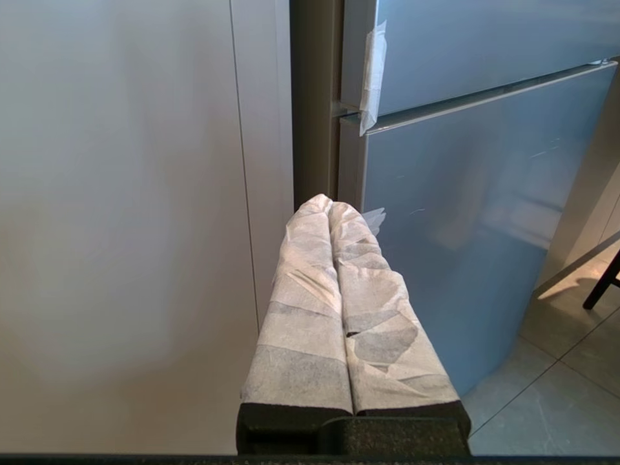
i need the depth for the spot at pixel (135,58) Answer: 363 millimetres
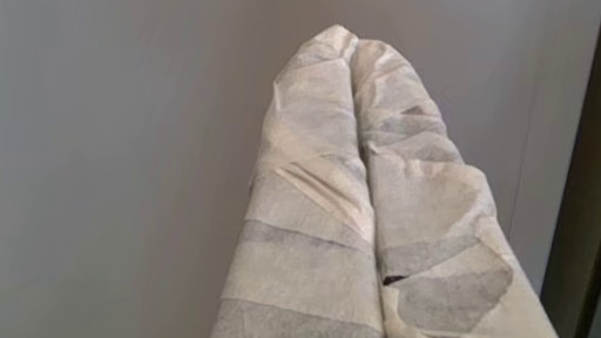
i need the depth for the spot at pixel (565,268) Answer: 746 millimetres
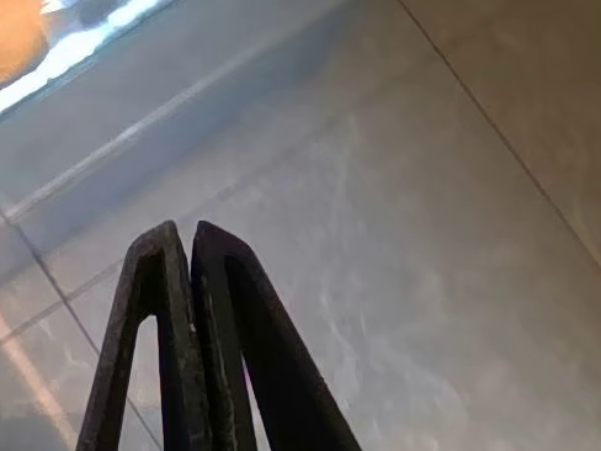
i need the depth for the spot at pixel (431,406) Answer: 1095 millimetres
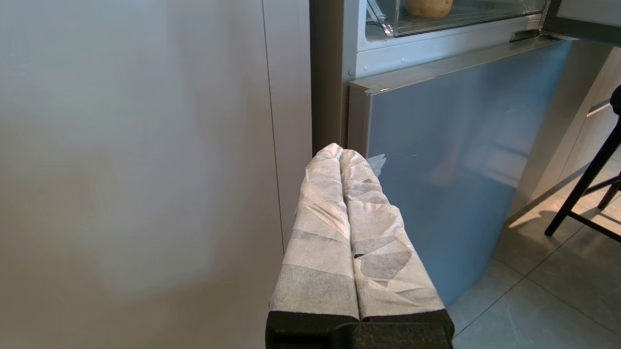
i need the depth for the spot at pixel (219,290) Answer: 566 millimetres
